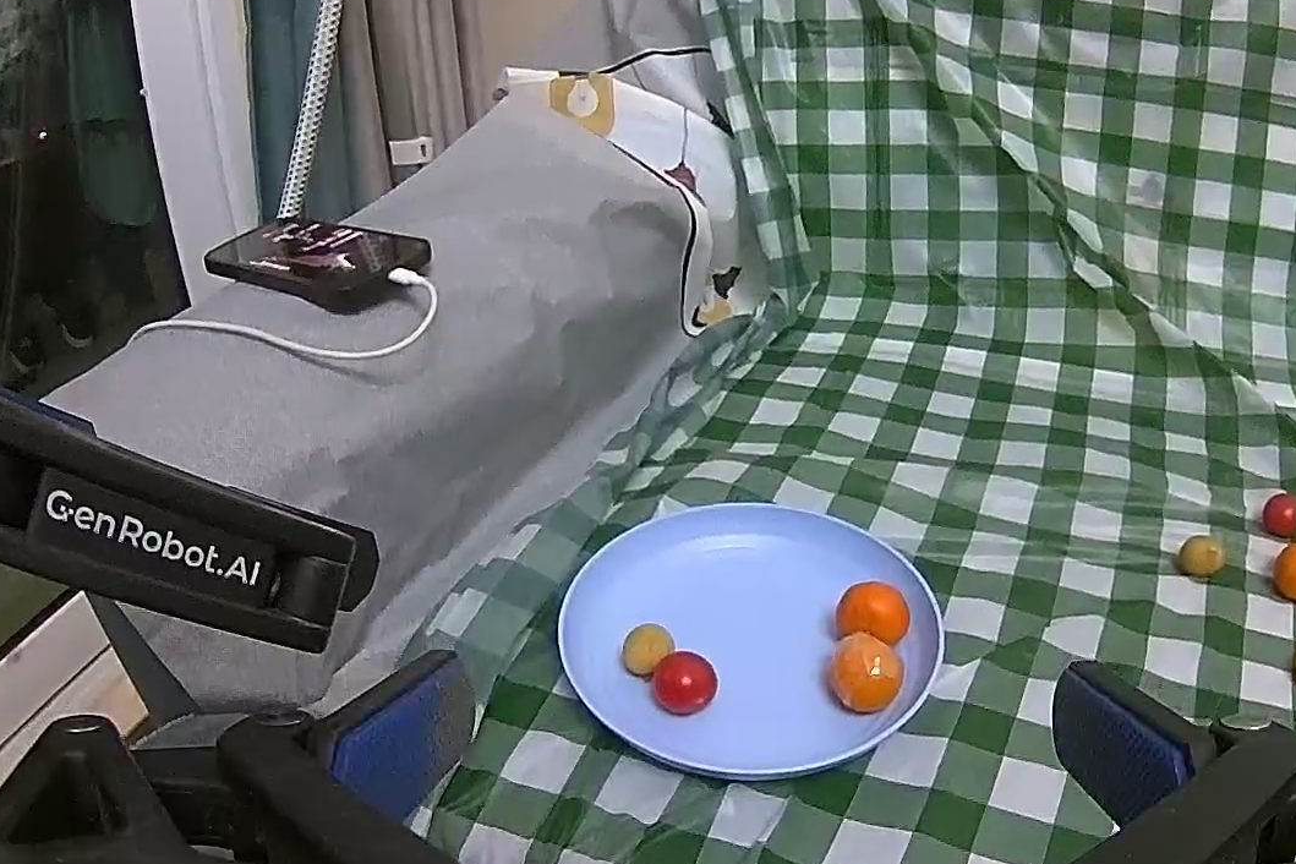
[request] Seen from the camera, does reaching the black phone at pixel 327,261 from its left put the hand between the red tomato at pixel 681,681 and the black phone?
A. no
B. yes
[reply] A
[request] Suppose the small yellow fruit at pixel 1197,559 leans over sideways onto the black phone. Which side of the small yellow fruit at pixel 1197,559 should be propped, right or left, camera's view?
A. left
B. right
[reply] A
[request] To turn away from the small yellow fruit at pixel 1197,559, should the wrist camera pan right or left?
A. right
B. left
[reply] B
